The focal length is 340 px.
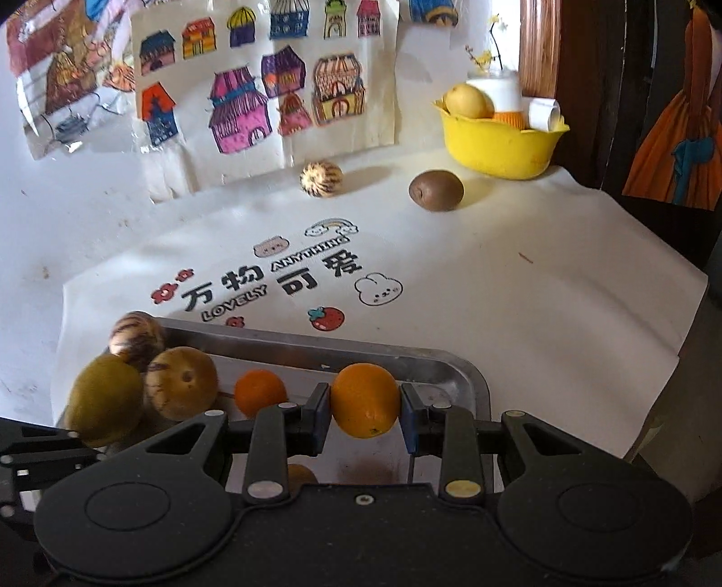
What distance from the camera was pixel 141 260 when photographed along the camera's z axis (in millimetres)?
348

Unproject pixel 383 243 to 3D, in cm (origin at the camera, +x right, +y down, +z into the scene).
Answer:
(1.9, -7.0, 34.1)

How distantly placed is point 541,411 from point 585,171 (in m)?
0.651

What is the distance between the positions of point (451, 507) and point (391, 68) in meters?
0.535

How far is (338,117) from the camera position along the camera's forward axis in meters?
0.418

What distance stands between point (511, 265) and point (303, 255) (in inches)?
8.20

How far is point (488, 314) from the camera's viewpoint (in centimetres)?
26.7

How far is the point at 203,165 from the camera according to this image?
0.362 metres

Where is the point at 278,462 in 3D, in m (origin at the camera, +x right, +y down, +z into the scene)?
(-0.018, 0.032, 0.065)

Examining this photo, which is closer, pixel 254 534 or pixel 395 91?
pixel 254 534

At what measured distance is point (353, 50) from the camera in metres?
0.362

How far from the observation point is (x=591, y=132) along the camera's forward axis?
1.700 ft

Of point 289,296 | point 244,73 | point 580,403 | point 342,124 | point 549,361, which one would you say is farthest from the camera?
point 342,124

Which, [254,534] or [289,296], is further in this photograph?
[289,296]

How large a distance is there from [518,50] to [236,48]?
45.4 centimetres

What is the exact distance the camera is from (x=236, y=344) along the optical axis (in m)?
0.242

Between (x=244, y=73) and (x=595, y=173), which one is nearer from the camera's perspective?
(x=244, y=73)

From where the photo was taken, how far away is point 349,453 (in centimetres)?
19.2

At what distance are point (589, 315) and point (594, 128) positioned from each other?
0.554 m

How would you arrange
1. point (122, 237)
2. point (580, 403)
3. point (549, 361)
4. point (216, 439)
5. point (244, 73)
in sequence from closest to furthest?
point (216, 439) → point (580, 403) → point (549, 361) → point (244, 73) → point (122, 237)

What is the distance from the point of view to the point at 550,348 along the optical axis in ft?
0.775

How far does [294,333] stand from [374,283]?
0.085 m

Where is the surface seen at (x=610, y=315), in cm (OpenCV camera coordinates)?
(22.5, 0.3, 24.9)
